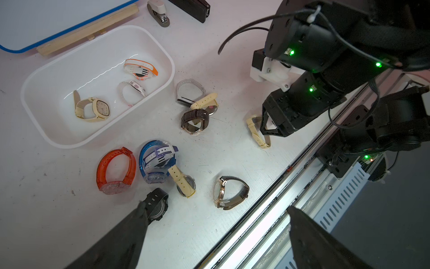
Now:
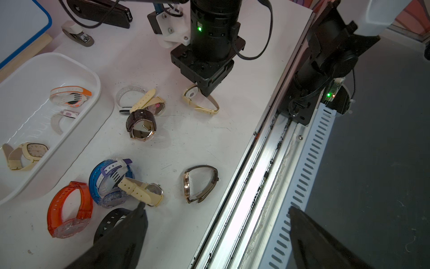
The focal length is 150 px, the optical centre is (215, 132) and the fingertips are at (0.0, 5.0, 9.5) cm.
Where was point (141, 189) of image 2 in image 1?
[184, 180]
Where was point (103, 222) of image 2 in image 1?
[148, 197]
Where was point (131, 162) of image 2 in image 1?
[177, 150]
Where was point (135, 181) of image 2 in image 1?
[180, 171]
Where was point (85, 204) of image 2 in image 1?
[131, 172]
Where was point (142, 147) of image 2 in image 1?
[187, 140]
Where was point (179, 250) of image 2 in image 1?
[195, 243]
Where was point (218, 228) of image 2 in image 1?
[233, 239]
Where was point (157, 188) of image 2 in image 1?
[191, 182]
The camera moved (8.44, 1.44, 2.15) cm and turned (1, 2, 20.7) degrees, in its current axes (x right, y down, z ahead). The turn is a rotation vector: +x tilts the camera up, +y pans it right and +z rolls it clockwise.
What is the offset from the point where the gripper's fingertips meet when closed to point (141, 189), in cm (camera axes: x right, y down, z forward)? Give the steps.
In image 1: (184, 180)
Lens distortion: small
With the camera's turn undone = (184, 180) rotated by (-1, -2, -20.7) degrees = (198, 192)
Disparity in x = 198 - 141 = 57 px
Pixels from centre = 198 - 215 = -17 px
Depth = (focal length × move right - pixels from centre × move ahead) / disparity = (150 × 8.44 - (-17) × 2.15) / 57 = (1266 - (-36.55)) / 57 = 1302.55 / 57 = 22.9 cm
Right of the camera ≈ -11.4 cm
Down from the camera ≈ 8.2 cm
Offset = (right, down, depth) - fingertips = (-11.4, 8.2, 22.9) - (0.0, 5.0, 9.5) = (-11.4, 3.2, 13.4) cm
If I closed now, would that point be between the fingertips? no
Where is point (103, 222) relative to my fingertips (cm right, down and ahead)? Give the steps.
In image 1: (148, 197)
Lens distortion: small
With the camera's turn undone = (148, 197) rotated by (-1, -2, -20.7) degrees = (170, 222)
Disparity in x = 170 - 103 = 67 px
Pixels from centre = 170 - 215 = -45 px
Depth = (focal length × move right - pixels from centre × move ahead) / disparity = (150 × 8.44 - (-45) × 2.15) / 67 = (1266 - (-96.75)) / 67 = 1362.75 / 67 = 20.3 cm
Right of the camera ≈ -15.2 cm
Down from the camera ≈ 11.3 cm
Offset = (right, down, depth) - fingertips = (-15.2, 11.3, 20.3) - (0.0, 5.0, 9.5) = (-15.2, 6.3, 10.8) cm
If I closed now, would that point be between the fingertips? no
